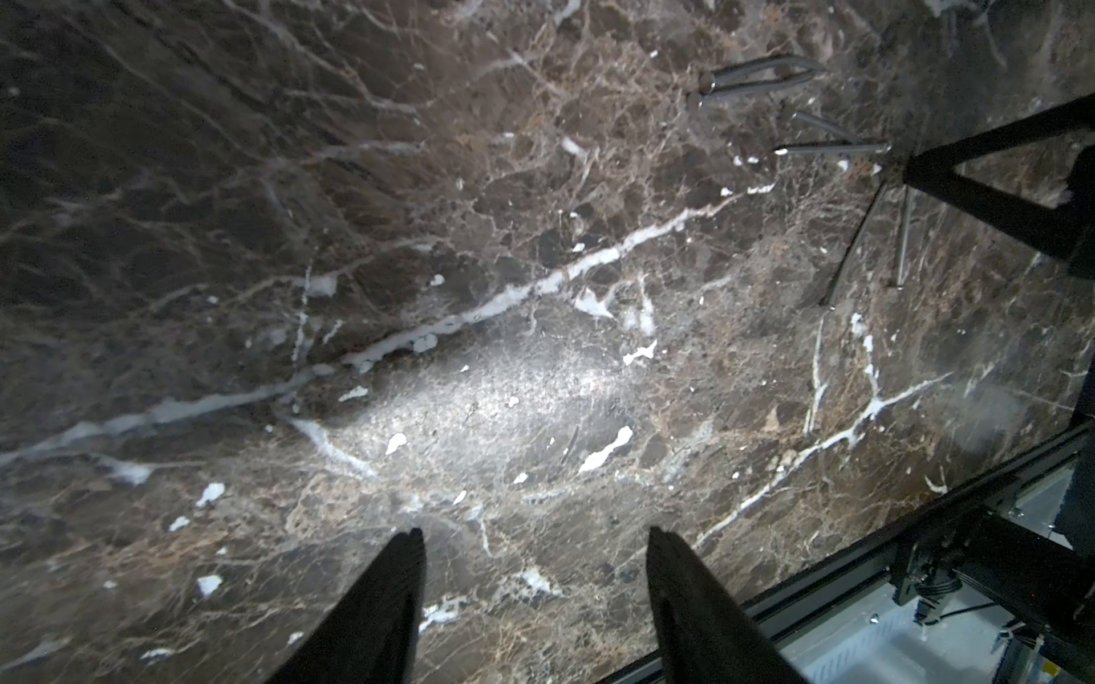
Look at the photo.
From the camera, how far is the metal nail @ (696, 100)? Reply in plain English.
The picture puts the metal nail @ (696, 100) at a depth of 150 millimetres.
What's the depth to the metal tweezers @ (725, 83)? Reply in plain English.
The range from the camera to the metal tweezers @ (725, 83) is 157 millimetres.
